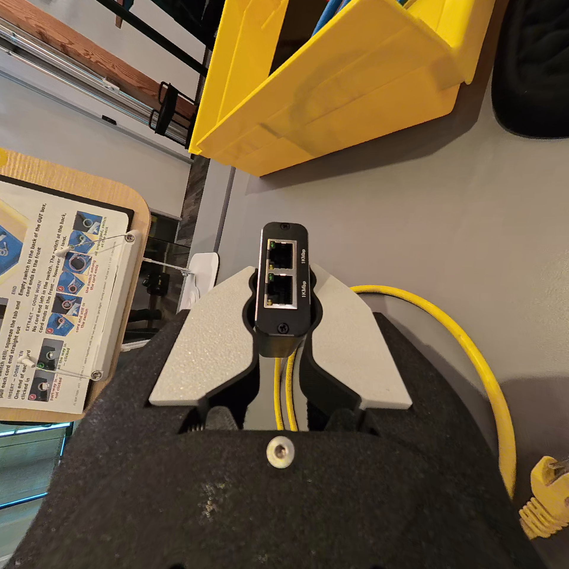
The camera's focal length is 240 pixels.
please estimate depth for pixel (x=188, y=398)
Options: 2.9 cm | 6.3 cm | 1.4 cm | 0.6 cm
6.3 cm
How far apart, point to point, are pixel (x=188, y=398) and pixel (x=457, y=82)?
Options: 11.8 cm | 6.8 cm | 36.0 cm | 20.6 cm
20.6 cm
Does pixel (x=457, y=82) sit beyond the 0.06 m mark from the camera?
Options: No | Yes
Yes
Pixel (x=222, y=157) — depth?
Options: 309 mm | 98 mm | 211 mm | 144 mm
309 mm
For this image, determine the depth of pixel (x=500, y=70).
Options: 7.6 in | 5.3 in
5.3 in
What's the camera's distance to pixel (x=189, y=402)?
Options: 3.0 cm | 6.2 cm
6.2 cm
